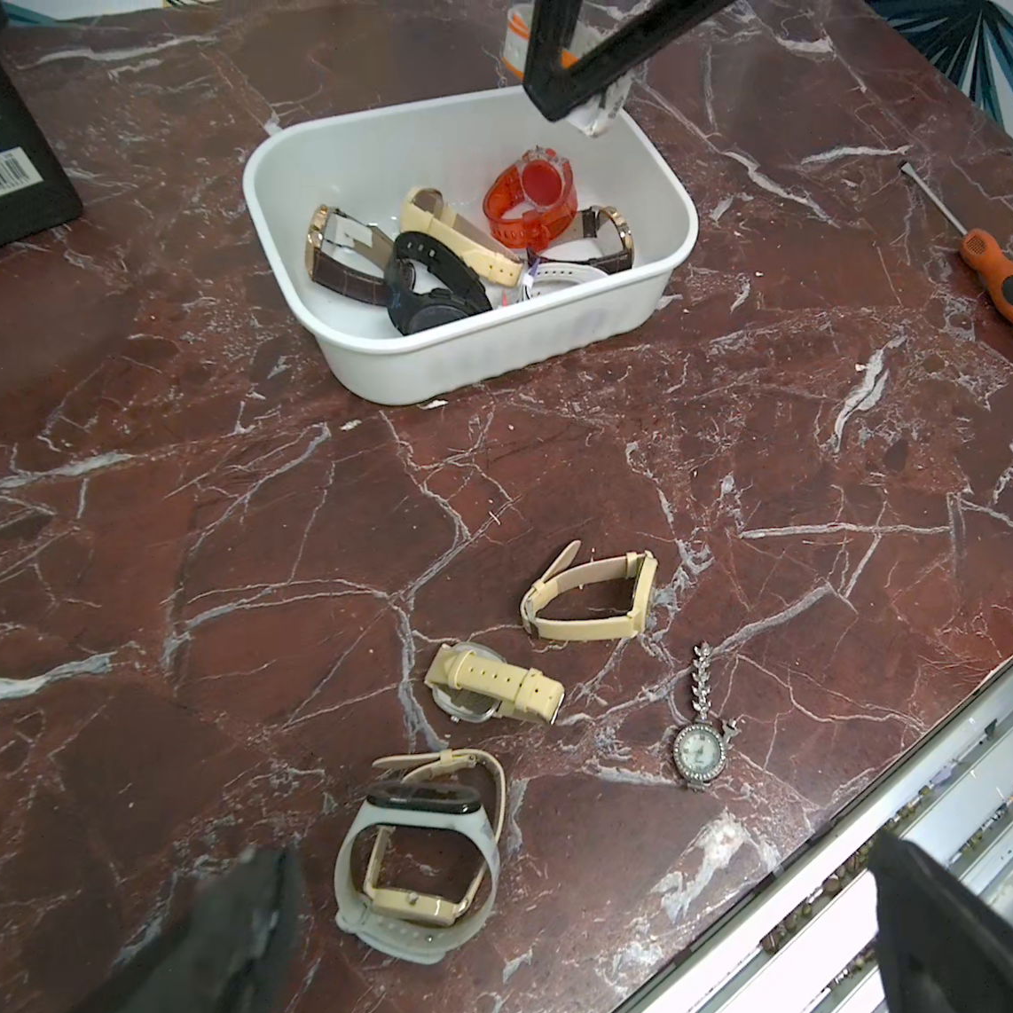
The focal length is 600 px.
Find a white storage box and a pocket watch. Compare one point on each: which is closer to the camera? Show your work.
White storage box: at (350, 160), depth ≈ 36.9 cm
Pocket watch: at (700, 744), depth ≈ 29.7 cm
Comparison: 29.7 < 36.9
Closer: pocket watch
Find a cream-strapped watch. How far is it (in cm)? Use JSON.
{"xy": [628, 567], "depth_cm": 31.8}
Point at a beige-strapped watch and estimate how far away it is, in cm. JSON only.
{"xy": [487, 681], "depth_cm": 26.1}
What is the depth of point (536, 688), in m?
0.254
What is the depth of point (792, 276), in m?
0.459
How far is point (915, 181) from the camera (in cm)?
53.6
